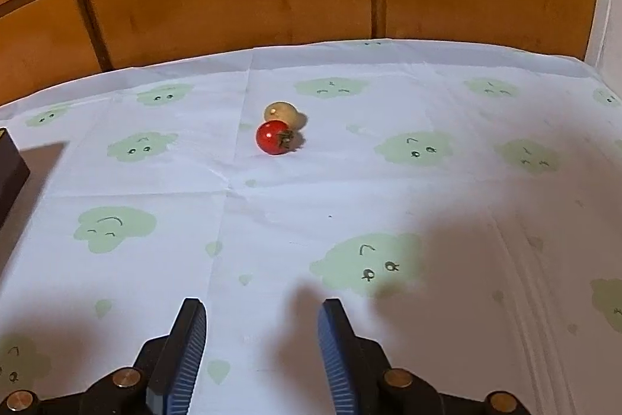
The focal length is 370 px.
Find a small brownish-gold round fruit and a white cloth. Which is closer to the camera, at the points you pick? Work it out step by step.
Small brownish-gold round fruit: pixel (280, 111), depth ≈ 29.0 cm
White cloth: pixel (513, 267), depth ≈ 18.3 cm
Comparison: 18.3 < 29.0
Closer: white cloth
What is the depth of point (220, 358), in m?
0.174
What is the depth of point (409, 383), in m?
0.075
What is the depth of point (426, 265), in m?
0.196
